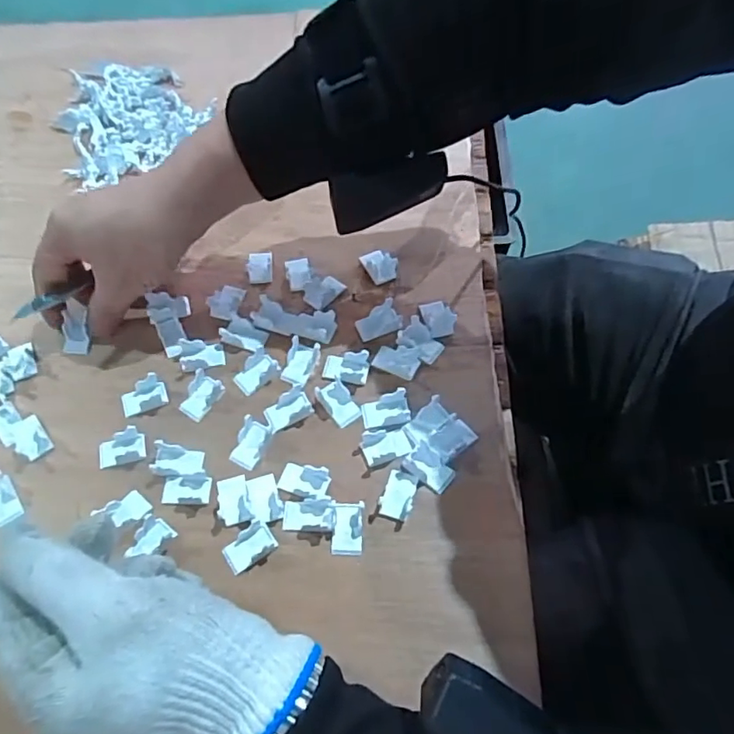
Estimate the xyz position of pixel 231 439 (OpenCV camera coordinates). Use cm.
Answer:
(-8.9, 4.9, 35.2)

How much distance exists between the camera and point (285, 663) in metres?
0.219

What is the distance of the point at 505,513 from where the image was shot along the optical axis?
33.0 cm

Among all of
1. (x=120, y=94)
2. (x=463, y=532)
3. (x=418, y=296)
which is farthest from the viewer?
(x=120, y=94)

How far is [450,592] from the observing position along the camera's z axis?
306 millimetres

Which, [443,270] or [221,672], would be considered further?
[443,270]

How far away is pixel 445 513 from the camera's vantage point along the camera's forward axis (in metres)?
0.329

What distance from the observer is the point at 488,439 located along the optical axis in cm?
35.5

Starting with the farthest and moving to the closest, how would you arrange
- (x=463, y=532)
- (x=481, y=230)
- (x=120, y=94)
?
(x=120, y=94) → (x=481, y=230) → (x=463, y=532)

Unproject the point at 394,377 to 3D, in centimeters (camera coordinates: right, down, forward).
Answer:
(1.8, 0.9, 37.5)

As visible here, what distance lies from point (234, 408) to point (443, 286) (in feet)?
0.580

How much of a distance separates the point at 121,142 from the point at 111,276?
7.93 inches

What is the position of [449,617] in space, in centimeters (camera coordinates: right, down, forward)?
(4.5, 14.0, 29.9)

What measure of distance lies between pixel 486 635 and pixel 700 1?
310 mm

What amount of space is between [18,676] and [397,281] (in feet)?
1.077

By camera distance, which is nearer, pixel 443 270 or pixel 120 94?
pixel 443 270

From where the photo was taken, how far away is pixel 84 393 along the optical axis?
1.202 ft

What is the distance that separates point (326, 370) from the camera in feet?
1.234

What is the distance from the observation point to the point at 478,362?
38.3 cm

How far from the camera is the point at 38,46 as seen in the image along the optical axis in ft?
1.870

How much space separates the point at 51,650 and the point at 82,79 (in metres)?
0.532

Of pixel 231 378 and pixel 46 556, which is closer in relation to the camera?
pixel 46 556

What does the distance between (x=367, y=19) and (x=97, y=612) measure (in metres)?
0.318
